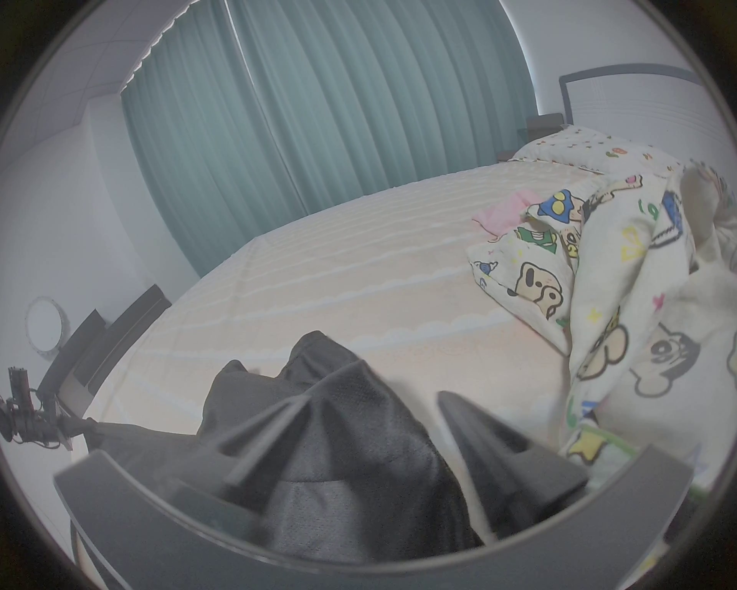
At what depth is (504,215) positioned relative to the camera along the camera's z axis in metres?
0.23

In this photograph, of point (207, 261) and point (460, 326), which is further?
point (207, 261)

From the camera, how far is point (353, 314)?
20.3 cm

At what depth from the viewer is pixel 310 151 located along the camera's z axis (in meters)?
1.11

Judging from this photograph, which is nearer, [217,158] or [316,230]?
[316,230]

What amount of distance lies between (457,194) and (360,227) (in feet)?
0.88

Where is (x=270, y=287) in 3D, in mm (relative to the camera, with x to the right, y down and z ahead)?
(-179, -14, 342)

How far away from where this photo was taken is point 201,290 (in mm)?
573

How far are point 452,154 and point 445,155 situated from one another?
0.05 metres

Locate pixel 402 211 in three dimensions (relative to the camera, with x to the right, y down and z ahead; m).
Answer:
(0.085, -0.203, 0.461)

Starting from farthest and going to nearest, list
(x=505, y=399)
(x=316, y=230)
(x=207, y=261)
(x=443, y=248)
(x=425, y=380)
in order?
(x=207, y=261)
(x=316, y=230)
(x=443, y=248)
(x=425, y=380)
(x=505, y=399)

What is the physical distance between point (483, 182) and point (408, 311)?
57.0 cm

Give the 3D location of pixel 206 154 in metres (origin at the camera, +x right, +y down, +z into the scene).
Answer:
(-1.309, -1.134, 1.115)

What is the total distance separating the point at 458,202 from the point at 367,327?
38.1cm

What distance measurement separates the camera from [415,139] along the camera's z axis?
3.325 feet

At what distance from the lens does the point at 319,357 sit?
0.11 meters

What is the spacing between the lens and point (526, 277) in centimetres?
11.7

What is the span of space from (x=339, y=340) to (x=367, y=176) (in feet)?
4.24

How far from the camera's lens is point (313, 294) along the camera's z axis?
265 mm

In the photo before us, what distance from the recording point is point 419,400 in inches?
4.33

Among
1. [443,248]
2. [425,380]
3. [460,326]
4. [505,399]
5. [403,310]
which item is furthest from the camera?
[443,248]

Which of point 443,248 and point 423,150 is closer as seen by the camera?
point 443,248

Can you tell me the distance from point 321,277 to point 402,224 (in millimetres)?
201
